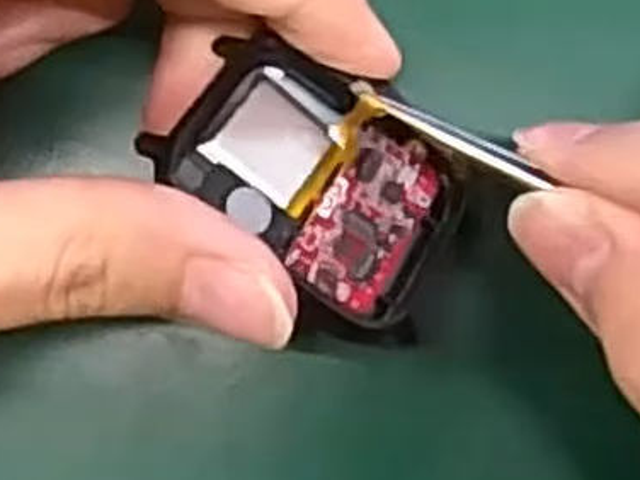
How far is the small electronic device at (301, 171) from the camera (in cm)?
18.3
